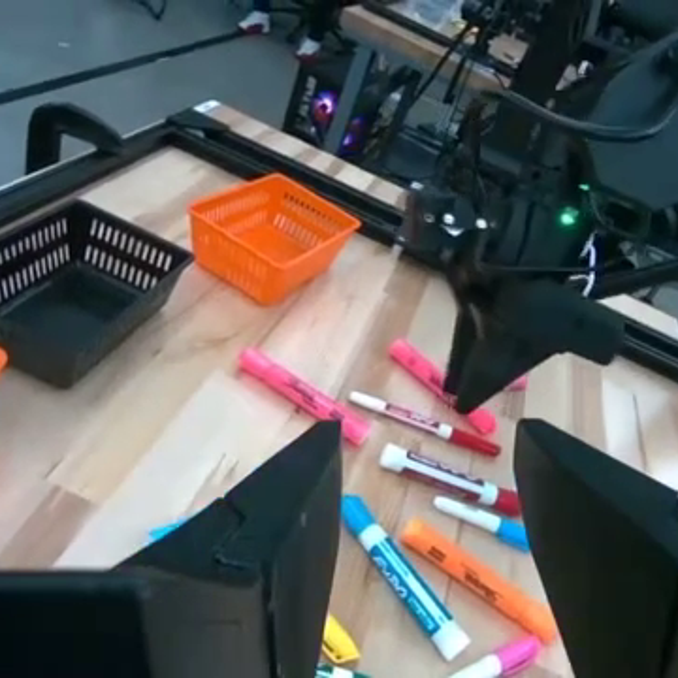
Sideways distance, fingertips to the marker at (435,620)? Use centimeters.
2.4 right
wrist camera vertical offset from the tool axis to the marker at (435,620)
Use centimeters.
22.7 down
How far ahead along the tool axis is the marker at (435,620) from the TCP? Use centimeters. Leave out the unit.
19.3
